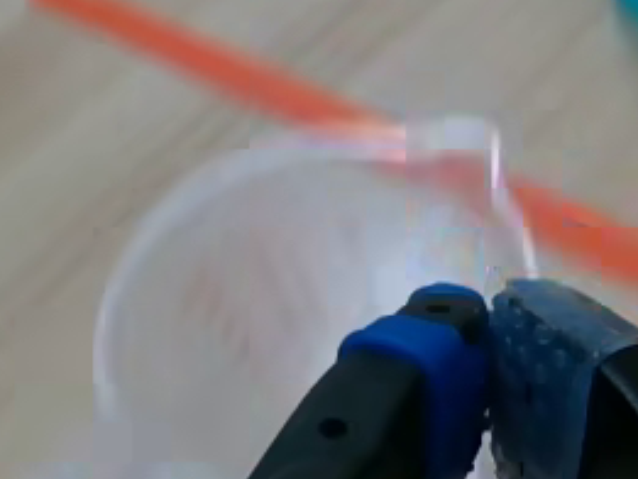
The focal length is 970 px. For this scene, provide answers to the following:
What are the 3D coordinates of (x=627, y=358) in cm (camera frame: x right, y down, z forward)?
(3.2, 1.2, 9.7)

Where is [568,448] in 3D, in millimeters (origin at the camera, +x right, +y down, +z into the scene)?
(27, 23, 103)

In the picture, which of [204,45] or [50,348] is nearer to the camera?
[50,348]

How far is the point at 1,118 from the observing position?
38.9 cm

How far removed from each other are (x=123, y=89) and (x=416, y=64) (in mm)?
115

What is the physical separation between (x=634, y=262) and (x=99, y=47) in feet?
0.776

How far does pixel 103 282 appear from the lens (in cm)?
32.4

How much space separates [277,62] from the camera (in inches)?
14.81

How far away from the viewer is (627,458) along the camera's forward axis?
91 millimetres

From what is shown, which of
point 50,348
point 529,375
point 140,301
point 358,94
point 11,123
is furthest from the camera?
point 11,123

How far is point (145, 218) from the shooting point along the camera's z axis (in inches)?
13.31

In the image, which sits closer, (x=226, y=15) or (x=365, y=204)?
(x=365, y=204)

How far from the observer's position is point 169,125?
36.6cm

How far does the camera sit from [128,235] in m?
0.335

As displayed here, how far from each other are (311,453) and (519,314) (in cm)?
3.9

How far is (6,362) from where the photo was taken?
311mm

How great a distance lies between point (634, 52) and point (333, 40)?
0.375 ft
